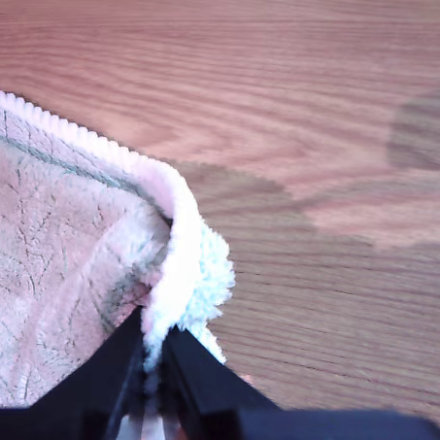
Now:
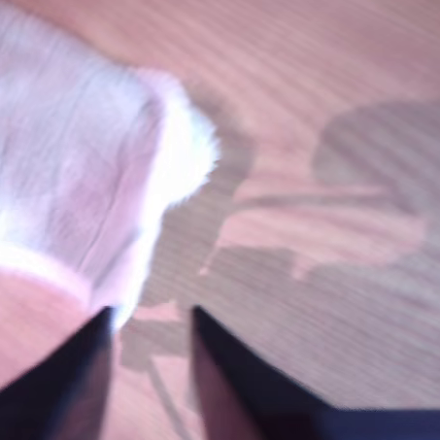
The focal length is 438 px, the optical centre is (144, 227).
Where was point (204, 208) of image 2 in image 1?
[245, 231]
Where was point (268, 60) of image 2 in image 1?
[256, 91]
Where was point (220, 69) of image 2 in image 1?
[218, 112]
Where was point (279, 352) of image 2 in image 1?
[367, 343]
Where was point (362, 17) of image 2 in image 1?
[323, 28]
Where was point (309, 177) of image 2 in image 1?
[330, 171]
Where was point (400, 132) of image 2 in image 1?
[397, 104]
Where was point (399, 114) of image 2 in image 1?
[389, 90]
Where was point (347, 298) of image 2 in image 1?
[413, 269]
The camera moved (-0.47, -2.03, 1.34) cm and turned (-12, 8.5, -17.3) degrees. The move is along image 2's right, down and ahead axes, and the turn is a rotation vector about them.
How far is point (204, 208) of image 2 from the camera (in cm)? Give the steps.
Match in image 1: (245, 231)
Lens distortion: small
With the camera's turn undone = (245, 231) rotated by (12, -8.5, 17.3) degrees = (188, 160)
Parallax in y = 160 − 208 = -48 px
Pixels from centre = 160 − 227 = -67 px
Depth = (focal length × move down − pixels from centre × move ahead) ÷ parallax = (438 × (-2.03) − (-67) × 1.34) ÷ (-48) = (-889.14 − (-89.78)) ÷ (-48) = -799.36 ÷ (-48) = 16.7 cm
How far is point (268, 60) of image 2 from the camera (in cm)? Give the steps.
Match in image 1: (256, 91)
Lens distortion: small
With the camera's turn undone = (256, 91) rotated by (12, -8.5, 17.3) degrees = (247, 23)
Parallax in y = 23 − 60 = -37 px
Pixels from centre = 23 − 227 = -204 px
Depth = (focal length × move down − pixels from centre × move ahead) ÷ parallax = (438 × (-2.03) − (-204) × 1.34) ÷ (-37) = (-889.14 − (-273.36)) ÷ (-37) = -615.78 ÷ (-37) = 16.6 cm
